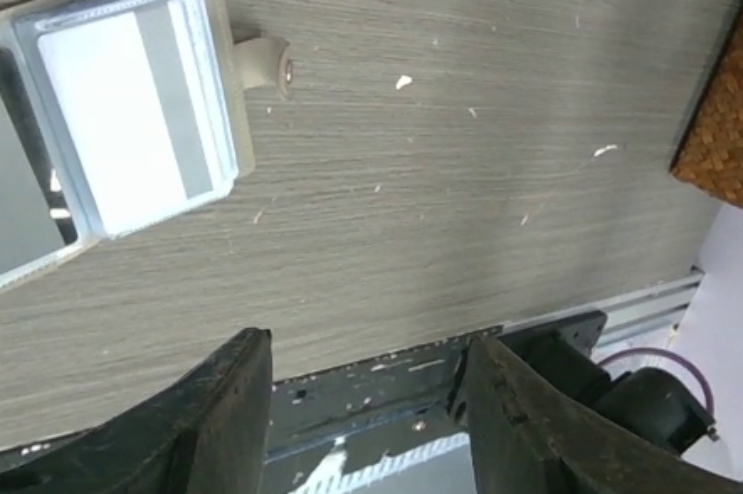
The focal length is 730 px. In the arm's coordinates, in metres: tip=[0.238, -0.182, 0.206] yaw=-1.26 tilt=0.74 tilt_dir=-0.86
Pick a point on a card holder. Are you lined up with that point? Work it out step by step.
Card holder: pixel (4, 141)
Where the gripper would land if lowered straight down: (55, 85)
Offset right in the image ≈ -0.021 m
Offset up in the image ≈ -0.017 m
Image right, in the arm's axes = (cos(yaw), sin(yaw)) = (cos(-1.26), sin(-1.26)) = (0.306, -0.952)
Image up, in the arm's axes = (-sin(yaw), cos(yaw)) = (0.952, 0.306)
Move = offset right × image right + offset up × image up = -0.021 × (0.306, -0.952) + (-0.017) × (0.952, 0.306) = (-0.023, 0.015) m
New position = tip + move = (0.238, -0.182) + (-0.023, 0.015) = (0.215, -0.167) m
Length of the move = √((-0.023)² + 0.015²) = 0.027 m
Lined up (within 0.02 m)? 0.027 ≥ 0.02, so no
